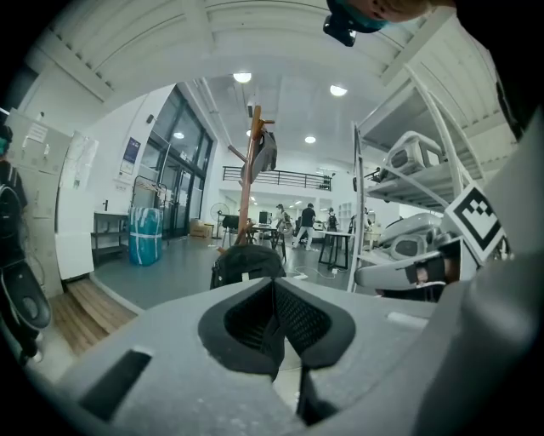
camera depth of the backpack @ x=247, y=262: 40.8 cm
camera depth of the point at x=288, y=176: 618.1 cm
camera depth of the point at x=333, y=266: 236.3 cm
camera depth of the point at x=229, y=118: 442.2 cm
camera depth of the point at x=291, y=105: 378.9 cm
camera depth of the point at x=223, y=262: 33.8 cm
